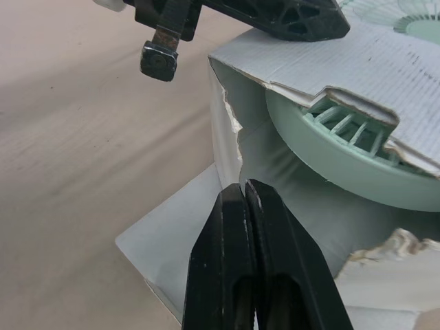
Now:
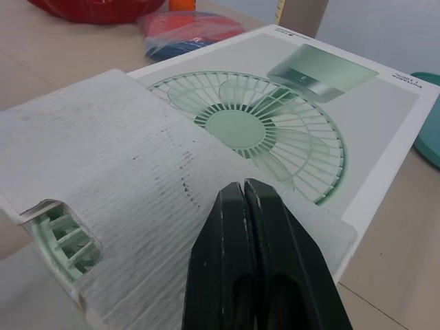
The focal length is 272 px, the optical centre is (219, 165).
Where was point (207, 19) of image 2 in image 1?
out of view
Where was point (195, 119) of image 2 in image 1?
[394, 30]
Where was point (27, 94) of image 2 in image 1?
hidden
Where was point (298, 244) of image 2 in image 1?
on the gripper
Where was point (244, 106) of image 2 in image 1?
[432, 16]
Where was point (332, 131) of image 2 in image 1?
out of view
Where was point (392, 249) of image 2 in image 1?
out of view
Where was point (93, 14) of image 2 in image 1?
out of view
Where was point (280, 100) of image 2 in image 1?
out of view
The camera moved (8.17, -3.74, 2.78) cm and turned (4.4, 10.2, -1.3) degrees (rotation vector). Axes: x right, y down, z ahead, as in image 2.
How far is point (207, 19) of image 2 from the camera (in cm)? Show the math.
Match in image 1: out of view, so can't triangulate
Estimated depth ≈ 40.6 cm
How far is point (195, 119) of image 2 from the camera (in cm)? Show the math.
Match in image 1: (394, 30)
Lens distortion: small
Corrected for the turn = (394, 30) rotated by (-4.4, -10.2, 1.3) degrees = (330, 69)
Shift in x = 330 - 195 = 135 px
Pixels from centre = 330 - 219 = 111 px
Depth = (focal length · move right - pixels from centre · move ahead) / shift = (272 · 8.17 - 111 · 2.78) / 135 = (2222.24 - 308.58) / 135 = 1913.66 / 135 = 14.2 cm
